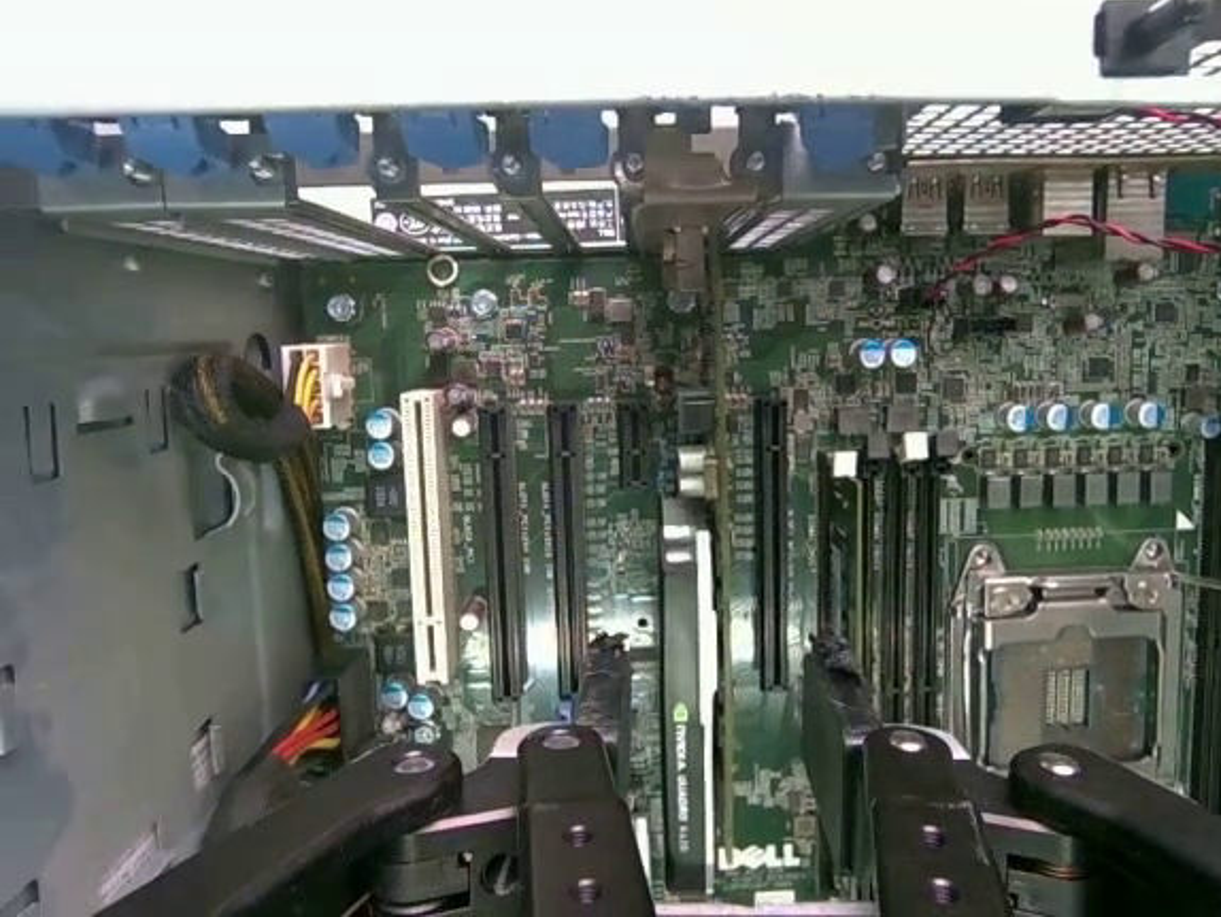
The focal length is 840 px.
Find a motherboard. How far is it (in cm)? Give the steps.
Location: (947, 481)
Edge pixels: (327, 584), (1205, 510)
Span in pixels = sqrt((1205 - 327)**2 + (584 - 510)**2) = 881 px
Real span ~ 27.2 cm
Depth = focal length * real span / span in pixels = 840 * 27.2 / 881 = 25.9 cm
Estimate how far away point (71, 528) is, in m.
0.154
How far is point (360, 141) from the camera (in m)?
0.134
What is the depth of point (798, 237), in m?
0.218
